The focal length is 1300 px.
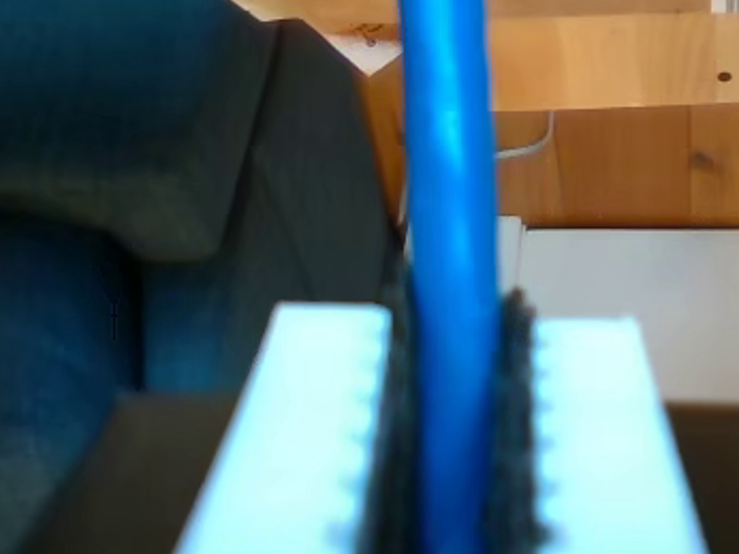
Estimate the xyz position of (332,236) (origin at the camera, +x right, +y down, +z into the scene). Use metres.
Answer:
(-0.048, -0.052, 1.692)

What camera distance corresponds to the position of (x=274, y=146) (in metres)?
1.456

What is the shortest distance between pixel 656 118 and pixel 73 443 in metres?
1.080

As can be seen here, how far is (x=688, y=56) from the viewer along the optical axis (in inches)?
29.76

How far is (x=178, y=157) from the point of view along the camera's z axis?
1183 mm

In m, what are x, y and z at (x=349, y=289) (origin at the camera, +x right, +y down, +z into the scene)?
(-0.028, 0.017, 1.776)

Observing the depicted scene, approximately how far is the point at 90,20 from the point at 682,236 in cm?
107.0

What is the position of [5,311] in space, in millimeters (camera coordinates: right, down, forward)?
(-303, 30, 1129)

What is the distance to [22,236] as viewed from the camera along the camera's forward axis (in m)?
1.196

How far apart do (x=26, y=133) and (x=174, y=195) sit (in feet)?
0.475

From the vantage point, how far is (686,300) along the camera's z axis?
6.407 feet

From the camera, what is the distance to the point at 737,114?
5.978 ft

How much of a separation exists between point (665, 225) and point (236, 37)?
0.956 metres

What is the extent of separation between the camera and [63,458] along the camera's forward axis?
3.510ft

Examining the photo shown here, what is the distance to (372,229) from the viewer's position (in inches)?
75.56

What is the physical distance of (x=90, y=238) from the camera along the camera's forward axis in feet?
4.057

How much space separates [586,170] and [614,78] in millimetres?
1211

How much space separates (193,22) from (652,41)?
625 mm
